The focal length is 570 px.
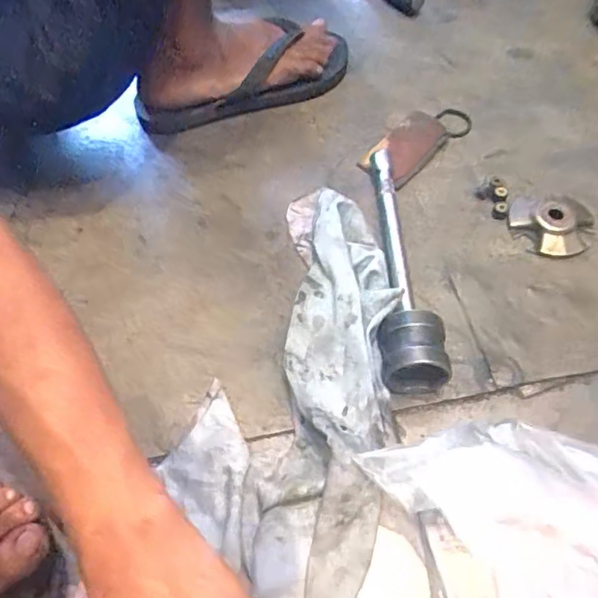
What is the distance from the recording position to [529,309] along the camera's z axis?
48.5 centimetres

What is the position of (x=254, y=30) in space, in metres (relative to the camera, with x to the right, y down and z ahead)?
(-0.051, -0.308, 0.655)

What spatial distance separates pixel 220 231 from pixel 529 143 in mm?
332

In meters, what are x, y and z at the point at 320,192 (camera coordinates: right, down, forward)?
(0.021, -0.104, 0.556)

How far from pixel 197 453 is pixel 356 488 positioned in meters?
0.128

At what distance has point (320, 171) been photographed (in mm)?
592

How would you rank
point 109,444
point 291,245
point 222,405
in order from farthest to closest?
point 291,245 > point 222,405 > point 109,444

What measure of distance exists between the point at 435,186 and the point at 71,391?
0.398 metres

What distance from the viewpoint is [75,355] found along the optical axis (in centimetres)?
31.2

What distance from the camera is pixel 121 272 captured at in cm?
55.4

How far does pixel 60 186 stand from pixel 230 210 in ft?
0.625

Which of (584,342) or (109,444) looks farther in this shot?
(584,342)

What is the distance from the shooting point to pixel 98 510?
268 millimetres

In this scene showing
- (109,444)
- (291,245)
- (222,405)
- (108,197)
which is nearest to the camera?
(109,444)

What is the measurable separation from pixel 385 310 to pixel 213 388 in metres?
0.151

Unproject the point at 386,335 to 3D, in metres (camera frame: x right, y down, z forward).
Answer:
(0.066, 0.028, 0.432)

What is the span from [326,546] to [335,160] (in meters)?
0.380

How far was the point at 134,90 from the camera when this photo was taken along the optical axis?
628 mm

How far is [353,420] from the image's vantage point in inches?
16.43

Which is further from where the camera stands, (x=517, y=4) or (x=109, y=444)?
(x=517, y=4)

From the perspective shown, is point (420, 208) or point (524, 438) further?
point (420, 208)

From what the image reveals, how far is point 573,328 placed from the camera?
476 millimetres

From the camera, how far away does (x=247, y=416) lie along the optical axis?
1.487 feet
